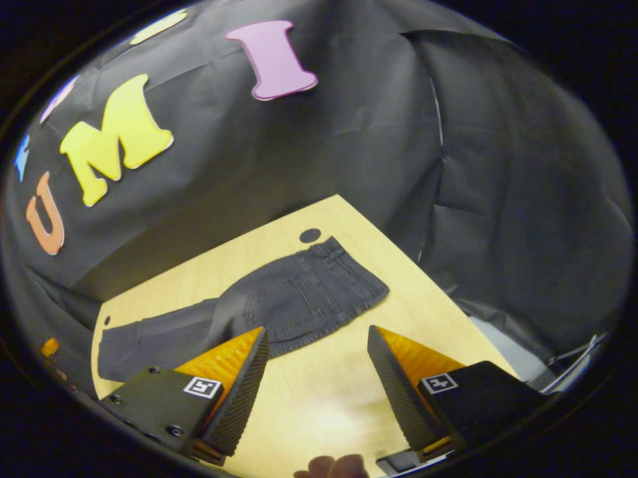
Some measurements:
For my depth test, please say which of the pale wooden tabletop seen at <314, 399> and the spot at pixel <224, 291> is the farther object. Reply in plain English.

The spot at pixel <224, 291> is further away.

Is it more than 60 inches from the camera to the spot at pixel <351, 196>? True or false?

false

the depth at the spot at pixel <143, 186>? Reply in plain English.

I'd estimate 15.5 inches.

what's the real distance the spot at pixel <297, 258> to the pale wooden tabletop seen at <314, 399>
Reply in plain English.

The distance is about 12.2 inches.

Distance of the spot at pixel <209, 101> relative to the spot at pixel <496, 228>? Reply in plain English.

roughly 37.9 inches

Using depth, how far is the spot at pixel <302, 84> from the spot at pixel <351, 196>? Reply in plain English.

Straight line: 15.9 inches.

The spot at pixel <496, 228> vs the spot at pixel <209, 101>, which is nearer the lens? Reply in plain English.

Closer: the spot at pixel <209, 101>

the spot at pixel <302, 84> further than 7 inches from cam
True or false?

true

